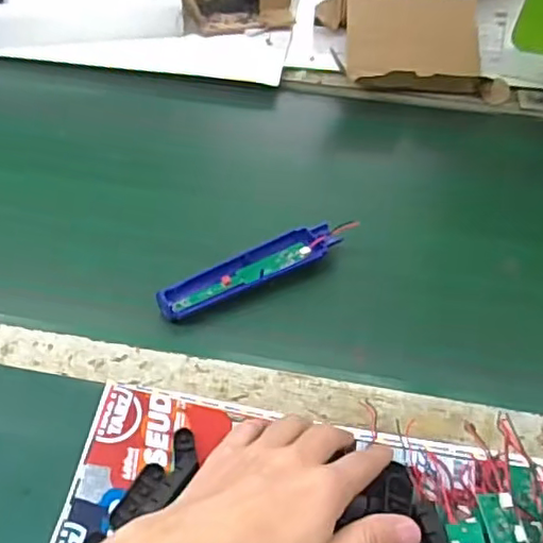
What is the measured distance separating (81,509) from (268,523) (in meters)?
0.150

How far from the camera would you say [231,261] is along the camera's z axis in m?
0.544

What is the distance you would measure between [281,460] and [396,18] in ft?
2.124

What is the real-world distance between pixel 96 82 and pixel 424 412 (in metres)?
0.550

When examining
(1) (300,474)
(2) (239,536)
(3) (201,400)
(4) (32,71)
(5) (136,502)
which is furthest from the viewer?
(4) (32,71)

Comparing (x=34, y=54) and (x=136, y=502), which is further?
(x=34, y=54)

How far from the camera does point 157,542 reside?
0.901 feet

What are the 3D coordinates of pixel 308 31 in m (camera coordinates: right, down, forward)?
(0.049, -0.324, 0.871)

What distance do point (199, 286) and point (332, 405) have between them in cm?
15.1

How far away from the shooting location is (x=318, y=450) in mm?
363

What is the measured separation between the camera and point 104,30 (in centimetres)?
79.4

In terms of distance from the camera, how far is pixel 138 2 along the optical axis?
842 mm

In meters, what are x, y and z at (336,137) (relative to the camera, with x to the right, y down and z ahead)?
(0.077, -0.161, 0.774)

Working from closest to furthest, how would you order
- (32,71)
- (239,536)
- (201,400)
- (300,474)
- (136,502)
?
(239,536)
(300,474)
(136,502)
(201,400)
(32,71)

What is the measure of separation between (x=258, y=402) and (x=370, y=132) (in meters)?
0.437

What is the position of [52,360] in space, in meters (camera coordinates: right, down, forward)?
(-0.169, 0.069, 0.470)

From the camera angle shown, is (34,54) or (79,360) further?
(34,54)

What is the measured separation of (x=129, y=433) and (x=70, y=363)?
0.285ft

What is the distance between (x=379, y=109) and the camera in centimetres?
78.2

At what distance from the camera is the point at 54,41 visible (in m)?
0.772

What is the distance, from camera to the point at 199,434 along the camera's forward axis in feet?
1.365

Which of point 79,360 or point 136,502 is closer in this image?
point 136,502

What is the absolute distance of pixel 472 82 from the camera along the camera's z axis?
0.753 meters
